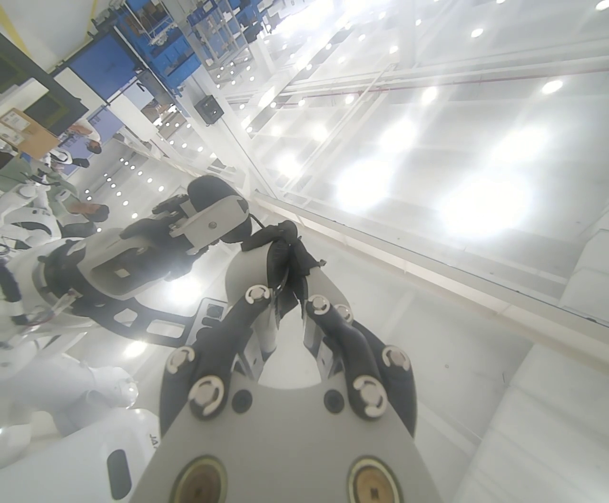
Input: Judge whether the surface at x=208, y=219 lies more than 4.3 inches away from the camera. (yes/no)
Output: yes
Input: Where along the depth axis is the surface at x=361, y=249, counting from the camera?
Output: 474.6 centimetres
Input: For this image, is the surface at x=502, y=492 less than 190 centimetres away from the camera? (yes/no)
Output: no
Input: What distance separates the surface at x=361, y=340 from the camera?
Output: 7.7 centimetres
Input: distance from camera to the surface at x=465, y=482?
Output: 326.8 centimetres
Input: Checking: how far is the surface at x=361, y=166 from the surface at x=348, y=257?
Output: 215.3 centimetres
